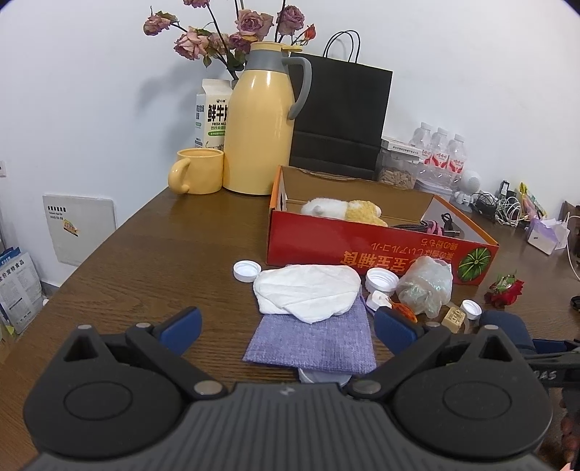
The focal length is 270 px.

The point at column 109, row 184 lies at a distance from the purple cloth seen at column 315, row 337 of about 89.1 cm.
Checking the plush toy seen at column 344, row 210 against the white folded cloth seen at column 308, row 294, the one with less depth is the white folded cloth.
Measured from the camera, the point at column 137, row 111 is 66.6 cm away.
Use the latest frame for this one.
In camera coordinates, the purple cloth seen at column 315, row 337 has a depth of 21.1 cm.
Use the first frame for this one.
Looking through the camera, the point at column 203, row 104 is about 51.3 cm away.
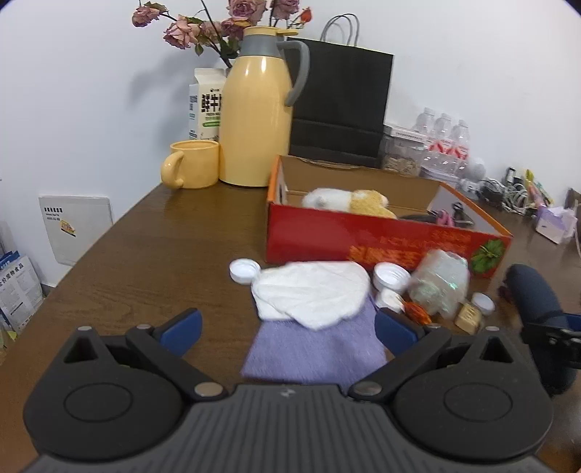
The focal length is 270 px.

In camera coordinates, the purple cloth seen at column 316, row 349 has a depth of 18.4 cm.
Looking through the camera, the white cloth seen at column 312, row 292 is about 23.3 cm away.
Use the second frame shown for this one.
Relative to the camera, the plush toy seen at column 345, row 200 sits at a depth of 35.4 cm.
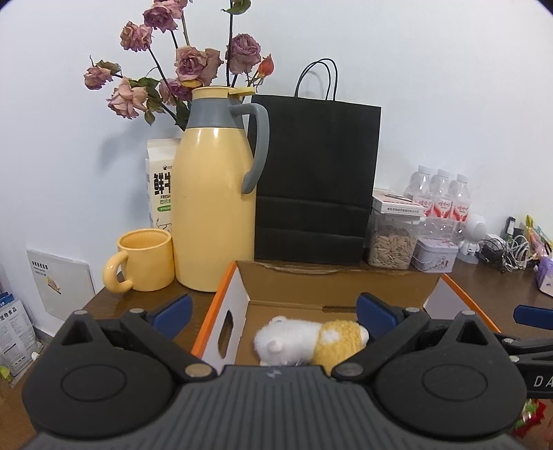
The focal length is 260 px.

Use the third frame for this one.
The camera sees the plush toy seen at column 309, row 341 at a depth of 23.9 cm.
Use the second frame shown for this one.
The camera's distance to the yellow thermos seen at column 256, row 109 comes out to 42.8 cm.
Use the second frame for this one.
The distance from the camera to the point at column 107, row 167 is 71.7 cm.
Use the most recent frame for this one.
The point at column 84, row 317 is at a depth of 7.4 cm.
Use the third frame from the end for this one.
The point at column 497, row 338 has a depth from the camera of 7.2 cm.
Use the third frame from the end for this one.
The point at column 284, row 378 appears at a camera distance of 18.6 cm.
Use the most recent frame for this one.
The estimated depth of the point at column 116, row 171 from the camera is 60.0 cm.
